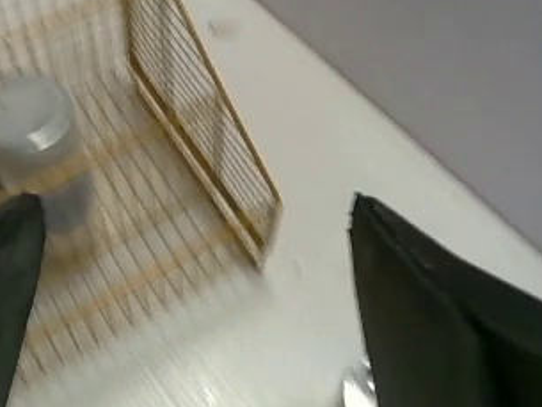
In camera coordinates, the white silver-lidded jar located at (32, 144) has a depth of 0.398 metres.
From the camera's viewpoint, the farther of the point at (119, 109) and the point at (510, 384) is the point at (119, 109).
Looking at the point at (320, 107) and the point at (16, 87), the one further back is the point at (320, 107).
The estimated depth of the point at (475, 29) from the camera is 0.510 metres.
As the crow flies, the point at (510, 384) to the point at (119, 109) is 0.588 metres.
